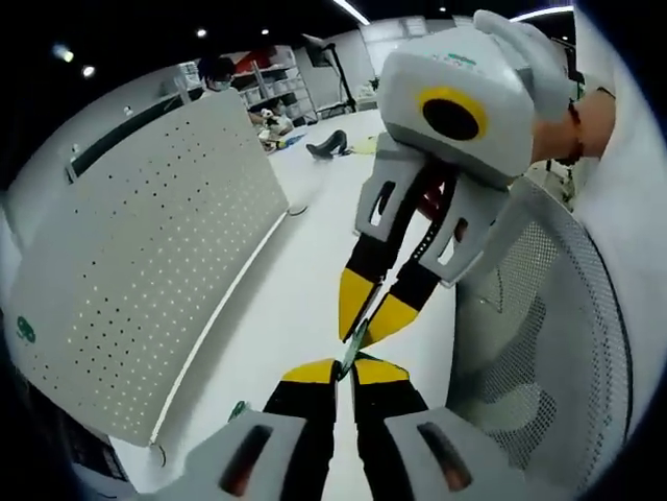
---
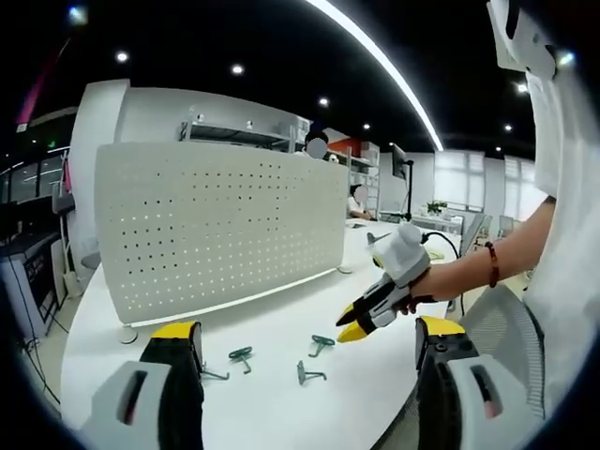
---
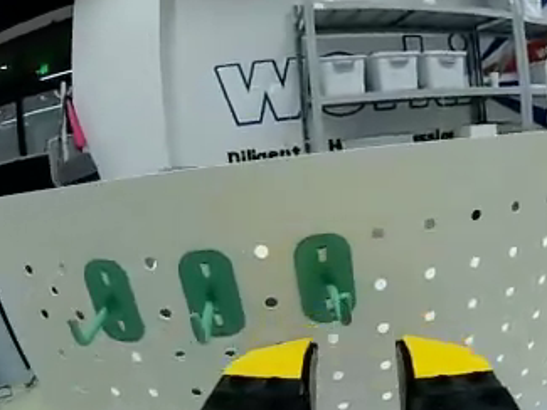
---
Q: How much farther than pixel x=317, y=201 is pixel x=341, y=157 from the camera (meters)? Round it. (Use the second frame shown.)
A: Just about 3.18 meters.
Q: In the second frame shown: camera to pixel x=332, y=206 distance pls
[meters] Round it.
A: Pixel x=332, y=206 sits about 0.63 meters away.
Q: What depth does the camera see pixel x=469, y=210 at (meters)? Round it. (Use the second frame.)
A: It's 4.21 meters away.
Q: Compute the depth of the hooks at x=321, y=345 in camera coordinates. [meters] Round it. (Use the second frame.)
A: It's roughly 0.32 meters from the lens.
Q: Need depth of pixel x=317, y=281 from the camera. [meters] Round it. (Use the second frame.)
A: About 0.60 meters from the camera.
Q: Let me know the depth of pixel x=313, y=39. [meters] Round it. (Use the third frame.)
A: The camera is 1.78 meters from pixel x=313, y=39.
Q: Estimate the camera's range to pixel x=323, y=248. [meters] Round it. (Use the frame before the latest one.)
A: That's 0.64 meters.
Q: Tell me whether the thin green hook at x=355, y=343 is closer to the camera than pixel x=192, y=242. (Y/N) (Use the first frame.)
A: Y
